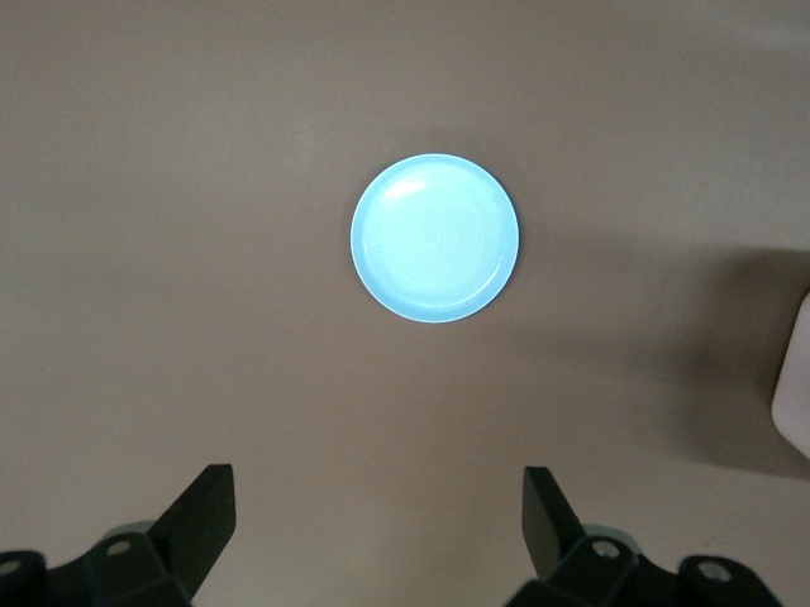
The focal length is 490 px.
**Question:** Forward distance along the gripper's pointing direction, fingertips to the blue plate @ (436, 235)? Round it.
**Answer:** 0.40 meters

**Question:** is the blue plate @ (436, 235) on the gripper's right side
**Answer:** yes

